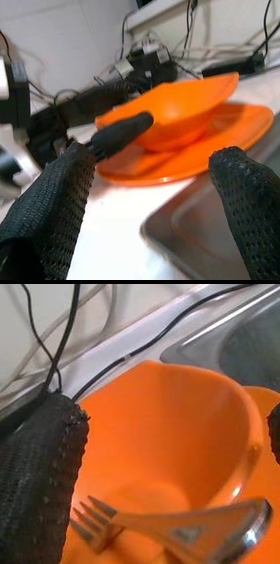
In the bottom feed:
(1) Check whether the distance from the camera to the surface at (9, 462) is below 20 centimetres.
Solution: Yes
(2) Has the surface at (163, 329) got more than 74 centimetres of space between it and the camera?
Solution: No
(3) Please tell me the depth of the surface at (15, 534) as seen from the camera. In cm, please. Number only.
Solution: 6.3
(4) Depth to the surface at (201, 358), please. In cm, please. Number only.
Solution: 41.0
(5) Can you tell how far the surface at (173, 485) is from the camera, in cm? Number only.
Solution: 23.3
